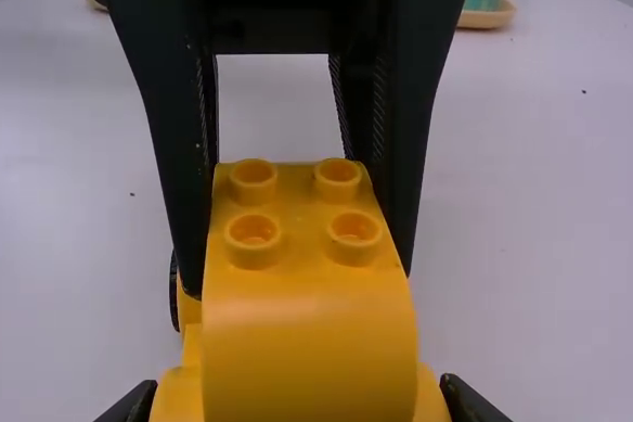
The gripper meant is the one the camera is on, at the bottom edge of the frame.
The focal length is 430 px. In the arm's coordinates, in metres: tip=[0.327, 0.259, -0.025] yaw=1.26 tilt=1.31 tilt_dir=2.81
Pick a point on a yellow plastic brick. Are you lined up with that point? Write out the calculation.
Yellow plastic brick: pixel (309, 316)
Going straight down, the gripper lands at: (301, 401)
Error right in the image ≈ -0.001 m
Error up in the image ≈ -0.006 m, ignoring height (the point only appears above the landing spot because of the viewpoint)
Image right, in the arm's axes = (cos(yaw), sin(yaw)) = (cos(1.26), sin(1.26)) = (0.306, 0.952)
Image up, in the arm's axes = (-sin(yaw), cos(yaw)) = (-0.952, 0.306)
Move = error right · image right + error up · image up = -0.001 · (0.306, 0.952) + (-0.006) · (-0.952, 0.306) = (0.005, -0.003) m
Goal = tip + move = (0.327, 0.259) + (0.005, -0.003) = (0.332, 0.256) m
Distance to move = √(0.005² + (-0.003)²) = 0.006 m
Lined up (within 0.02 m)? 0.006 < 0.02, so yes
